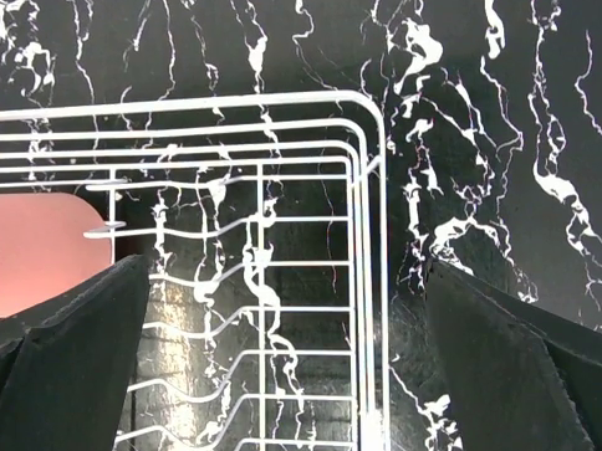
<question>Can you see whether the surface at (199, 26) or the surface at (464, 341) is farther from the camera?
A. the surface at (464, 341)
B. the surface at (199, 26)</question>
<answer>B.</answer>
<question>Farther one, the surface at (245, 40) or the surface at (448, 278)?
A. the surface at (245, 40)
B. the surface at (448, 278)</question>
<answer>A.</answer>
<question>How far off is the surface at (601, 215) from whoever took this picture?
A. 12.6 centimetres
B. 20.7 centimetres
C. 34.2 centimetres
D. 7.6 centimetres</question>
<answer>C.</answer>
